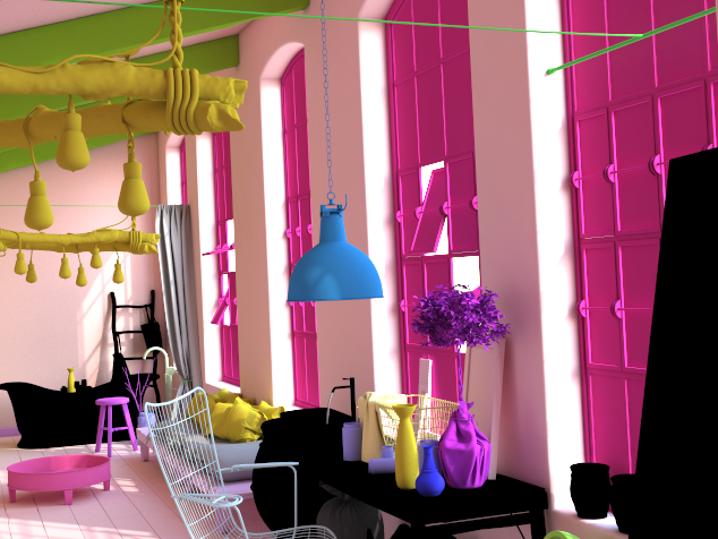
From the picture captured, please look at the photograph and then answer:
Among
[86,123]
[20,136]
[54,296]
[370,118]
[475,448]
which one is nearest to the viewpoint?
[86,123]

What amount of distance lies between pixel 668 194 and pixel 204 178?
26.2 ft

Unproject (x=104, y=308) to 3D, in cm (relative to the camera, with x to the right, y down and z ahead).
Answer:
(-330, 51, 1293)

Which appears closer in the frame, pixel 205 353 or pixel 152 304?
pixel 205 353

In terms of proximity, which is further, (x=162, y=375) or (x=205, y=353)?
(x=162, y=375)

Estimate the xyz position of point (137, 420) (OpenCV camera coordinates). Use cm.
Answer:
(-264, 180, 1192)

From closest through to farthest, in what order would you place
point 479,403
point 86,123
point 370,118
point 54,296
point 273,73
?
point 86,123, point 479,403, point 370,118, point 273,73, point 54,296

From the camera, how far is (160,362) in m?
13.2

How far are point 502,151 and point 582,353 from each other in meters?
1.05

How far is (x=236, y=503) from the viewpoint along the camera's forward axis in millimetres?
4674

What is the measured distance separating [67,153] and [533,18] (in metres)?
2.56

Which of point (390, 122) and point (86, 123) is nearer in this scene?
point (86, 123)

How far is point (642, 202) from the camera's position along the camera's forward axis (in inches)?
169

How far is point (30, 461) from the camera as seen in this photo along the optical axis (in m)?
9.01

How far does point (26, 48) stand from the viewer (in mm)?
6669

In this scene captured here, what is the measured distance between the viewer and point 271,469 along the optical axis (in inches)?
261

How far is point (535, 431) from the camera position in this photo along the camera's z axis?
4.76 metres

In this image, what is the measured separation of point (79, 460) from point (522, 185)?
5.94 m

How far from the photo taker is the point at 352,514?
19.2ft

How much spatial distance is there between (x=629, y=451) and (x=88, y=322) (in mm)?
9606

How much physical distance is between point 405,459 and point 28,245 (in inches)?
216

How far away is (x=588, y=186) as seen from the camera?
4.65 m

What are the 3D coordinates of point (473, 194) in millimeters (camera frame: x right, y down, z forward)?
(642, -422, 5639)
